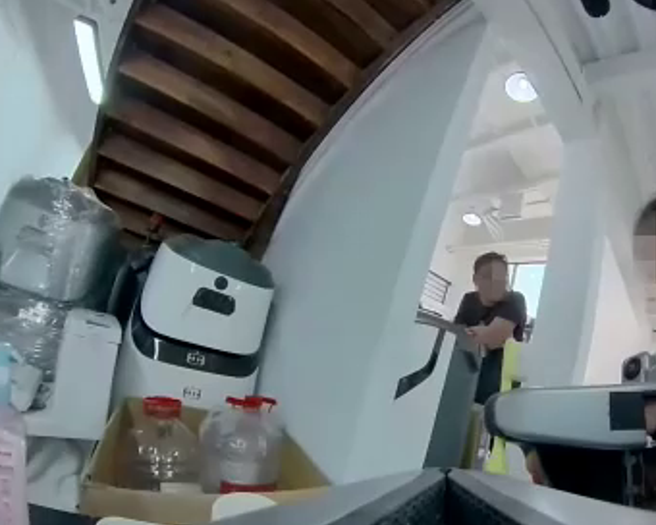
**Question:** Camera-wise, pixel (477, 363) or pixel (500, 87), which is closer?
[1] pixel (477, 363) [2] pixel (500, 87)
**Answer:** [1]

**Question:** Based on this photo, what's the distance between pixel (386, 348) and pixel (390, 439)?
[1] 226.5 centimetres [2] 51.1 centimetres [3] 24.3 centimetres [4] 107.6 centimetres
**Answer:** [2]

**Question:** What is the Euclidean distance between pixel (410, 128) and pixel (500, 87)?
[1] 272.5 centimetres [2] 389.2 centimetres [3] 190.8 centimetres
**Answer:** [2]

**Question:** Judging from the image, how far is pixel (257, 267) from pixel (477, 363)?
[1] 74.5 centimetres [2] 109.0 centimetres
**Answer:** [2]

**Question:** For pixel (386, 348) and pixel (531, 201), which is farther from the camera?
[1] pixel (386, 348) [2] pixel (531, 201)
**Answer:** [2]

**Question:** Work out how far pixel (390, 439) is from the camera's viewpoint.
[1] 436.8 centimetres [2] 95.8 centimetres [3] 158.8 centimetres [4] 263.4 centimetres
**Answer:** [2]

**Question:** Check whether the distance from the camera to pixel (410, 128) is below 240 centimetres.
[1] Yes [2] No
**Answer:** [1]

